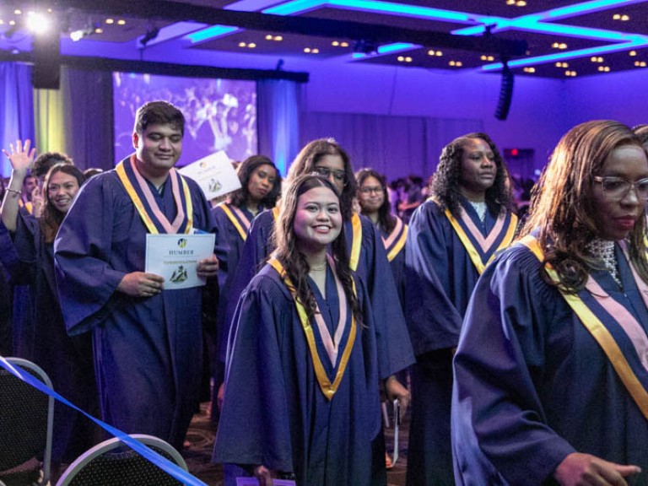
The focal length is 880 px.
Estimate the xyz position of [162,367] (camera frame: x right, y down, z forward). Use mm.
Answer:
(-775, 597, 4242)

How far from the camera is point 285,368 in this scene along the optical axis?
3.26m

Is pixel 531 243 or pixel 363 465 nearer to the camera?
pixel 531 243

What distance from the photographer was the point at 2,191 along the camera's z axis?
6.61m

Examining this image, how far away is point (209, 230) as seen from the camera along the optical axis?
15.1ft

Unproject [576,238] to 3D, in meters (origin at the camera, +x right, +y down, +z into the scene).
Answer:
(0.61, -0.01, 2.14)

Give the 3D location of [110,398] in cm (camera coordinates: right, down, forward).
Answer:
(-100, 73, 415)

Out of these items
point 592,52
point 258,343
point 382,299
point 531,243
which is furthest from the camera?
point 592,52

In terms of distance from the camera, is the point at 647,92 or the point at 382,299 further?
the point at 647,92

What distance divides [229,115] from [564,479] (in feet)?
52.5

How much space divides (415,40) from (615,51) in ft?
17.6

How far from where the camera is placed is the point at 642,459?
6.87ft

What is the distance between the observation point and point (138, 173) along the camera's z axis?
4.29 m

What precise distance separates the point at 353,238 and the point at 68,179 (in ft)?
6.50

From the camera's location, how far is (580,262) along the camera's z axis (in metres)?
2.11

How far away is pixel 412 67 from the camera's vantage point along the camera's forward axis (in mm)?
19812

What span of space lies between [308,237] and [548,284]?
1.43 metres

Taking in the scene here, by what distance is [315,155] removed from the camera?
14.0ft

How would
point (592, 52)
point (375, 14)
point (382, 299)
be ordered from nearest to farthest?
1. point (382, 299)
2. point (375, 14)
3. point (592, 52)

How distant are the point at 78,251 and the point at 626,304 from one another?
2750 millimetres

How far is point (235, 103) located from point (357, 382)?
1465cm

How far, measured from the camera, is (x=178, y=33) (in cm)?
1572
